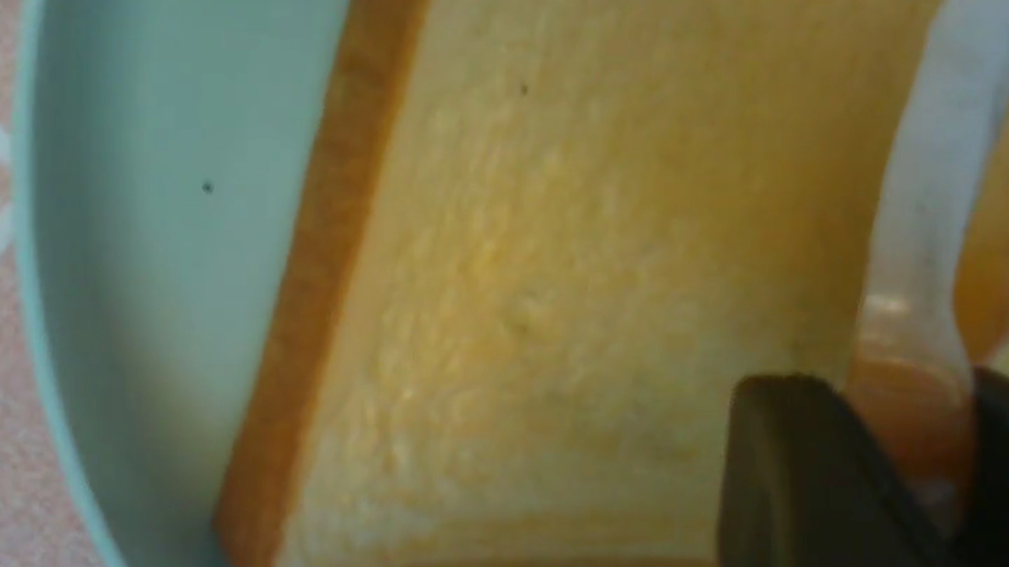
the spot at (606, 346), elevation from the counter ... 3.9 centimetres
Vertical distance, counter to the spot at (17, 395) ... 0.0 centimetres
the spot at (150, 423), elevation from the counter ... 1.6 centimetres
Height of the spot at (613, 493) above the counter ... 3.8 centimetres
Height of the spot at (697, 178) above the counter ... 4.1 centimetres
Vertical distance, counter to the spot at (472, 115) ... 3.5 centimetres
